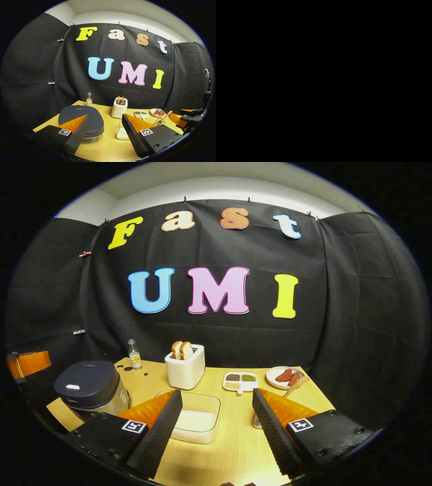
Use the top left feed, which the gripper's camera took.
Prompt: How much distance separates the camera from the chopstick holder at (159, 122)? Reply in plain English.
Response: The camera is 14.8 inches from the chopstick holder at (159, 122).

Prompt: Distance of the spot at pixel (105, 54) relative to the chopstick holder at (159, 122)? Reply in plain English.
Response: Close to 39.6 inches.

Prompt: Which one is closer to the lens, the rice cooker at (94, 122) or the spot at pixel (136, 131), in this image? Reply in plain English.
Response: Should be the spot at pixel (136, 131).

